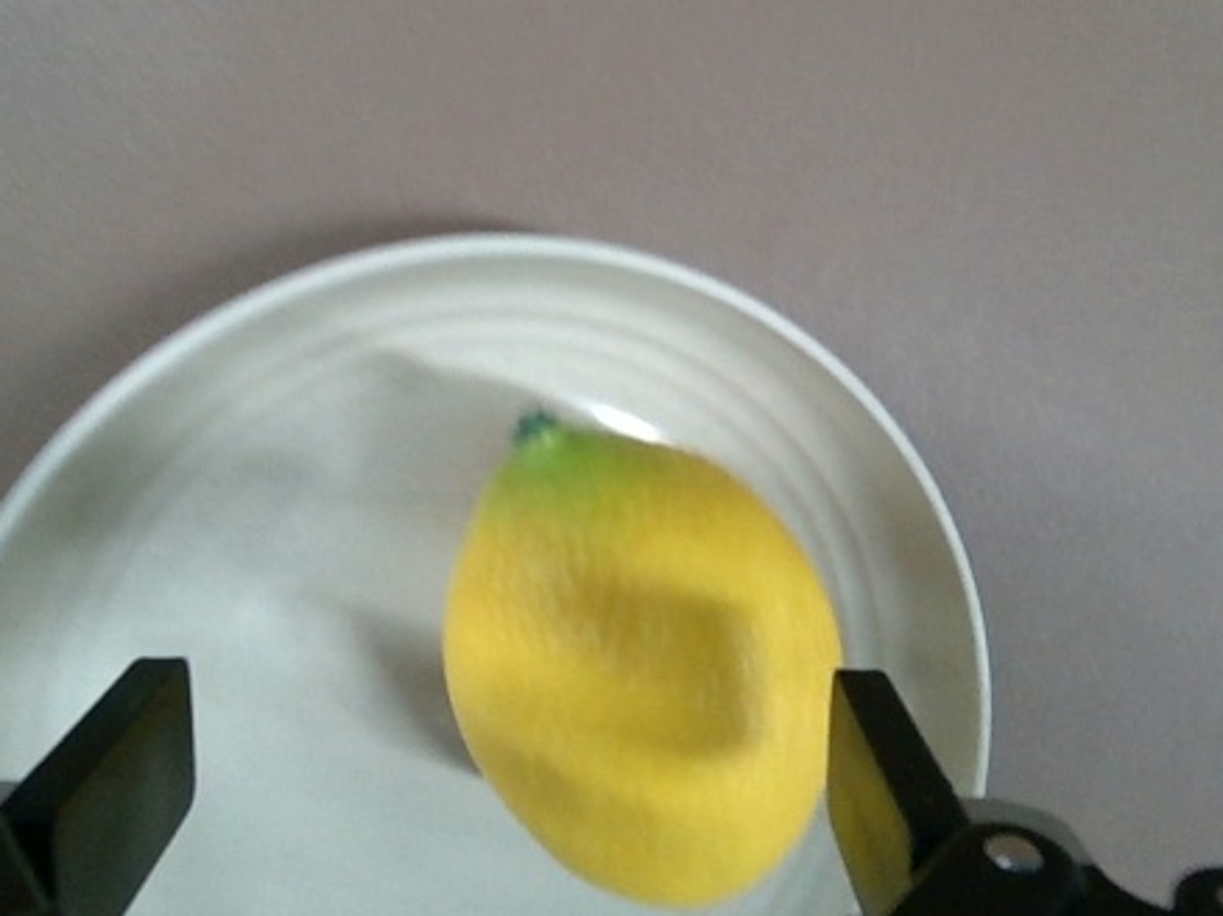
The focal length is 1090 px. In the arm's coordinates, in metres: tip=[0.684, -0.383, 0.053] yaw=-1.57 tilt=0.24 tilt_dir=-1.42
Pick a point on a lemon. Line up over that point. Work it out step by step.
Lemon: at (640, 663)
Going straight down, the gripper lands at: (505, 702)
Error right in the image ≈ 0.020 m
Error up in the image ≈ 0.007 m
Image right, in the arm's axes = (cos(yaw), sin(yaw)) = (cos(-1.57), sin(-1.57)) = (0.001, -1.000)
Image up, in the arm's axes = (-sin(yaw), cos(yaw)) = (1.000, 0.001)
Move = error right * image right + error up * image up = 0.020 * (0.001, -1.000) + 0.007 * (1.000, 0.001) = (0.007, -0.020) m
New position = tip + move = (0.684, -0.383) + (0.007, -0.020) = (0.691, -0.403) m
Length of the move = sqrt(0.007^2 + (-0.020)^2) = 0.021 m
Lined up before moving (within 0.02 m)? 0.021 >= 0.02, so no
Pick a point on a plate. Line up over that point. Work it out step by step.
Plate: at (185, 523)
Going straight down, the gripper lands at: (505, 702)
Error right in the image ≈ -0.052 m
Error up in the image ≈ 0.023 m
Image right, in the arm's axes = (cos(yaw), sin(yaw)) = (cos(-1.57), sin(-1.57)) = (0.001, -1.000)
Image up, in the arm's axes = (-sin(yaw), cos(yaw)) = (1.000, 0.001)
Move = error right * image right + error up * image up = -0.052 * (0.001, -1.000) + 0.023 * (1.000, 0.001) = (0.023, 0.052) m
New position = tip + move = (0.684, -0.383) + (0.023, 0.052) = (0.707, -0.331) m
Length of the move = sqrt(0.023^2 + 0.052^2) = 0.057 m
Lined up before moving (within 0.02 m)? 0.057 >= 0.02, so no
